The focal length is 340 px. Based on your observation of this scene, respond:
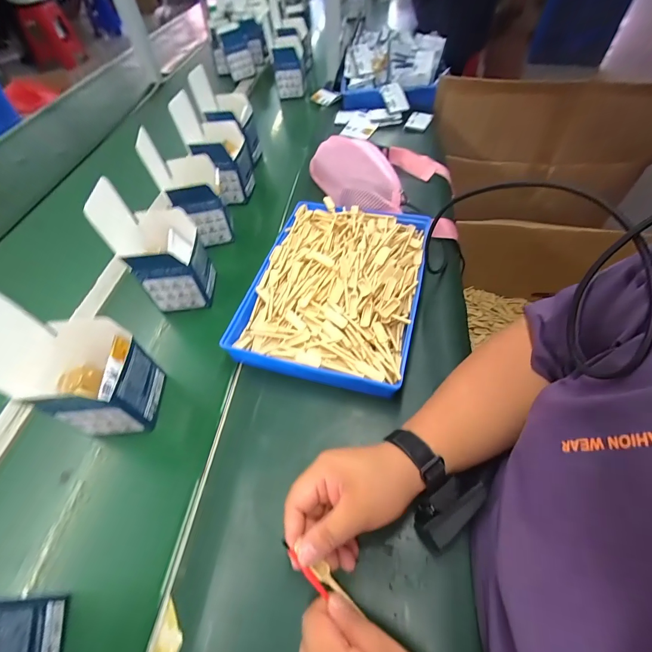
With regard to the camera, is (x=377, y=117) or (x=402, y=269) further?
(x=377, y=117)

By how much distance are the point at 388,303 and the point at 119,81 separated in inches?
45.34

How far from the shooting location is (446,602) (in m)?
0.307

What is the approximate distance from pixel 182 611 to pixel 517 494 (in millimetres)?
314

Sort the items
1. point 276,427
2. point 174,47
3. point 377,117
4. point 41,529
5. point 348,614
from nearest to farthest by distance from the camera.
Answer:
point 348,614
point 276,427
point 41,529
point 377,117
point 174,47

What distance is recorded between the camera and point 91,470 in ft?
1.296

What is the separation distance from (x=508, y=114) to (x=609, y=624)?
95.2 centimetres

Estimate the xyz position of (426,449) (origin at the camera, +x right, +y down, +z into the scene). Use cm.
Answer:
(9.4, 11.6, 31.7)

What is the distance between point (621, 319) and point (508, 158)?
85.3 centimetres

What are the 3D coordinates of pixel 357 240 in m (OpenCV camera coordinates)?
(0.048, -0.129, 0.512)

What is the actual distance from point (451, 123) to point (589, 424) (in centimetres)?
84.8

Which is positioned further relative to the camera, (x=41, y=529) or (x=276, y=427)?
(x=41, y=529)

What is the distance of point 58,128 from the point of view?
101.9 centimetres

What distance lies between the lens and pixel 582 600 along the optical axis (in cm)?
20.1

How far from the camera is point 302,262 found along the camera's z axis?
1.659 ft

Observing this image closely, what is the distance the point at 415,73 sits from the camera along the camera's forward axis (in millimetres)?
824

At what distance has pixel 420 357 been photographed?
0.437 m

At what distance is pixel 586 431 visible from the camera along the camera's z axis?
0.230 metres

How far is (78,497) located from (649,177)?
4.511 ft

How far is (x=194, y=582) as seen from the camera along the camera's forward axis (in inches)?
12.62

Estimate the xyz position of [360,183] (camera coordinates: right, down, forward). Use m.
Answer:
(0.062, -0.257, 0.608)

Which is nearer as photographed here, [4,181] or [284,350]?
[284,350]

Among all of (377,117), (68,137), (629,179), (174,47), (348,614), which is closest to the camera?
(348,614)
